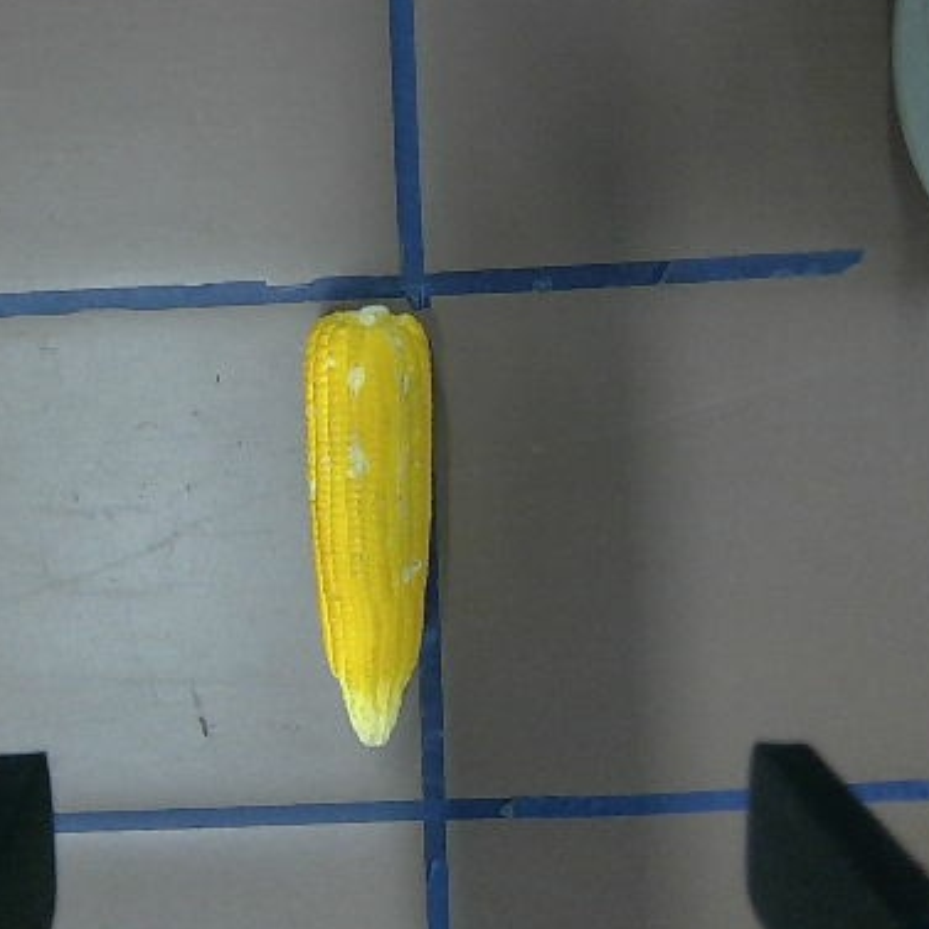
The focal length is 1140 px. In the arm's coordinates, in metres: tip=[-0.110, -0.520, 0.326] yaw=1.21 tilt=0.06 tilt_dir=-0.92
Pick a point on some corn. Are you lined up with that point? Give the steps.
Corn: at (370, 373)
Going straight down, the gripper lands at: (357, 405)
Error right in the picture: about 0.005 m
Error up in the picture: about 0.013 m
Picture right, in the arm's axes = (cos(yaw), sin(yaw)) = (cos(1.21), sin(1.21)) = (0.353, 0.936)
Picture up, in the arm's axes = (-sin(yaw), cos(yaw)) = (-0.936, 0.353)
Move = error right * picture right + error up * picture up = 0.005 * (0.353, 0.936) + 0.013 * (-0.936, 0.353) = (-0.010, 0.009) m
New position = tip + move = (-0.110, -0.520) + (-0.010, 0.009) = (-0.120, -0.511) m
Length of the move = sqrt((-0.010)^2 + 0.009^2) = 0.013 m
Lined up (within 0.02 m)? 0.013 < 0.02, so yes
